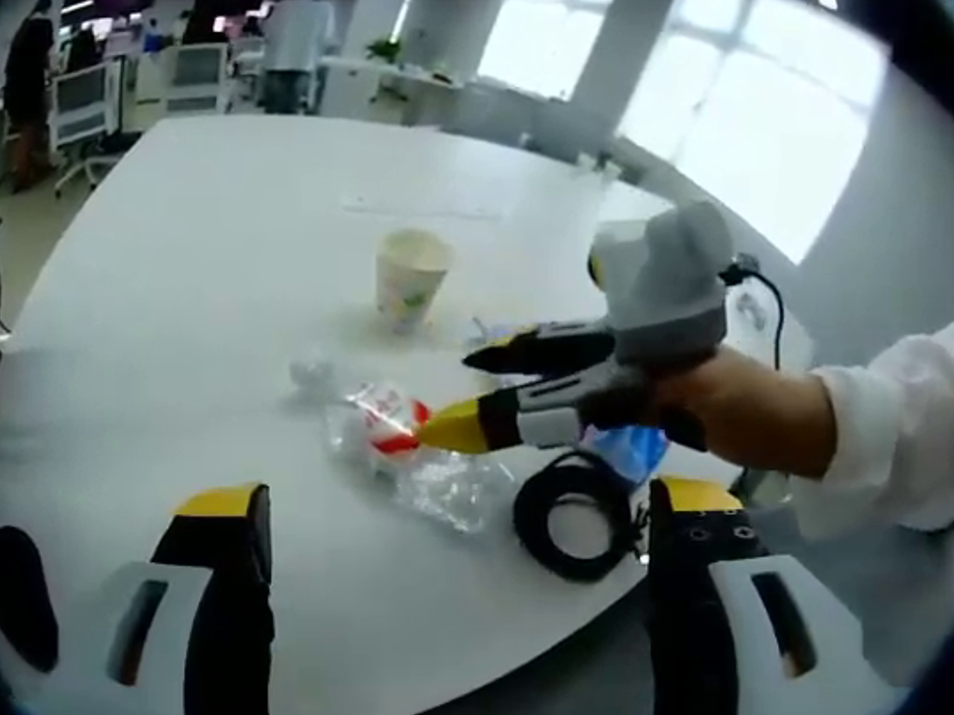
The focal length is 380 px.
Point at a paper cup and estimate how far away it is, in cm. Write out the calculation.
Position in the image: (415, 261)
Endpoints: (385, 316), (427, 232)
Size in pixels = sqrt((427 - 385)**2 + (316 - 232)**2) = 94 px
True size ~ 9.2 cm
Distance = focal length * true size / size in pixels = 380 * 9.2 / 94 = 37.2 cm
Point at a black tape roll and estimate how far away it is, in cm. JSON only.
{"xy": [564, 483], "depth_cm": 28.5}
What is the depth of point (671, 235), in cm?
14.4
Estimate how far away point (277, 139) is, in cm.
70.1
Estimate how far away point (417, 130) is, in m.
1.048
